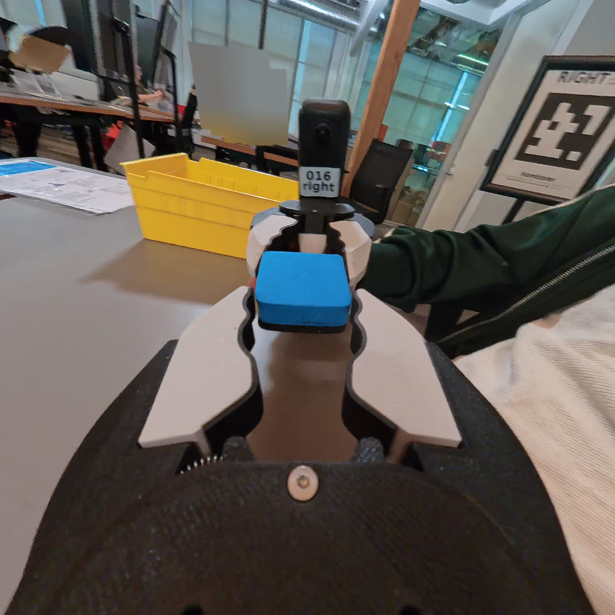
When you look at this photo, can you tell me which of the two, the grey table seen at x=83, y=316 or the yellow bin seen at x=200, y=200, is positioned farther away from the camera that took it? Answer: The yellow bin.
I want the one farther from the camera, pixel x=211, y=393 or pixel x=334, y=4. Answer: Pixel x=334, y=4.
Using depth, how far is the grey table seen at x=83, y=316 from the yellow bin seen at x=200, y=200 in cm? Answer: 20.2 centimetres.
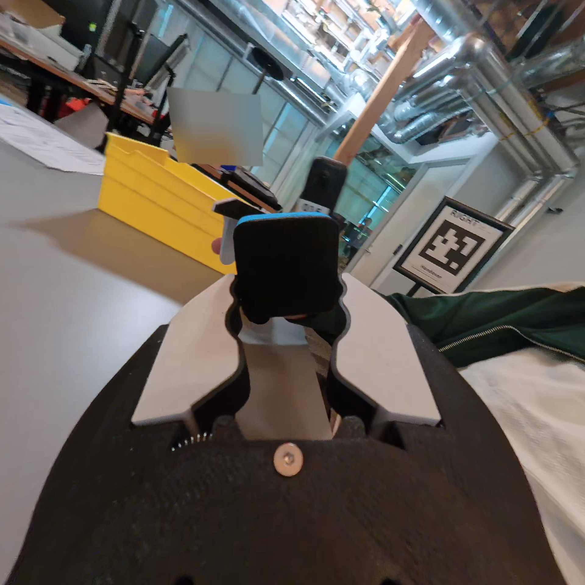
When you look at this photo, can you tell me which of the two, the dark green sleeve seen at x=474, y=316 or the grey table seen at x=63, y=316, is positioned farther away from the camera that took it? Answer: The dark green sleeve.
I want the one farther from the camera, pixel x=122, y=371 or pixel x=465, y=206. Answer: Pixel x=465, y=206.
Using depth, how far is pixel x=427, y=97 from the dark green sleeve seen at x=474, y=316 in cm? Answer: 312.4 centimetres.
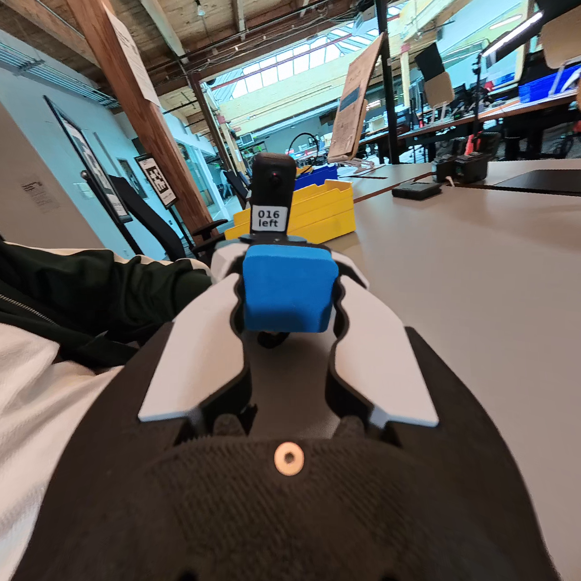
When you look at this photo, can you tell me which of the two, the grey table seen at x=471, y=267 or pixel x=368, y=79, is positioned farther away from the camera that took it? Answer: Pixel x=368, y=79.
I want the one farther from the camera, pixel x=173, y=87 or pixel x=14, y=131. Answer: Pixel x=173, y=87.
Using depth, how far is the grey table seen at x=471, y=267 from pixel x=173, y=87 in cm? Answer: 666.7 centimetres.
